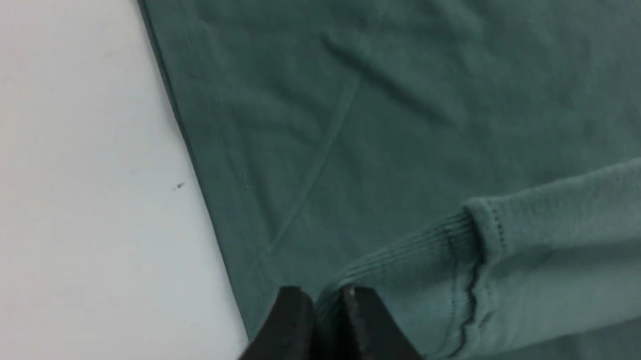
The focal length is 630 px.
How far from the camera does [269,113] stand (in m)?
0.308

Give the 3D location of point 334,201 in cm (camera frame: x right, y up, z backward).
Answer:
(0.7, -1.0, -30.4)

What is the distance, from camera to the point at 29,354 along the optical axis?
30.6 centimetres

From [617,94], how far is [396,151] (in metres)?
0.112

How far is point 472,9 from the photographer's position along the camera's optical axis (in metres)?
0.311

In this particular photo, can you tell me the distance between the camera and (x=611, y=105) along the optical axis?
1.014ft

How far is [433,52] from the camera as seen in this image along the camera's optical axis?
1.011ft

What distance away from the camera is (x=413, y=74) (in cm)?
30.7

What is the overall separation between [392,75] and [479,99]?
0.141ft

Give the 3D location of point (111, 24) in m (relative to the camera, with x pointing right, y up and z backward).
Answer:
(-0.105, 0.078, -0.316)

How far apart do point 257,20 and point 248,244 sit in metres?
0.111

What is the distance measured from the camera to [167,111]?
0.312 meters

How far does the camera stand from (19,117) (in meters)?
0.314

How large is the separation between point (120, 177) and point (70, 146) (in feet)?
0.098

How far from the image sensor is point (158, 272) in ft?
1.004

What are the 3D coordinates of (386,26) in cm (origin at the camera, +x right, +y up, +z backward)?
(3.2, 7.5, -31.0)

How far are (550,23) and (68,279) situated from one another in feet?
0.877
